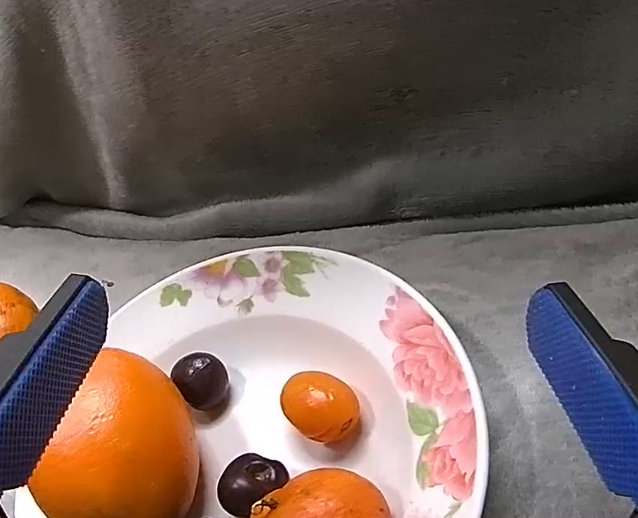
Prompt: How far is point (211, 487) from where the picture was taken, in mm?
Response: 177 mm

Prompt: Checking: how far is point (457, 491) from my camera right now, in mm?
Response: 125 mm

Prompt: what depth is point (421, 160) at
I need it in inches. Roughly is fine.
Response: 9 in

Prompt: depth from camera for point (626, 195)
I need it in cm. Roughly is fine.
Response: 19 cm

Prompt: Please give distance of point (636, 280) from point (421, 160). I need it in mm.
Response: 106 mm

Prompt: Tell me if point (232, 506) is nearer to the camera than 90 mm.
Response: no

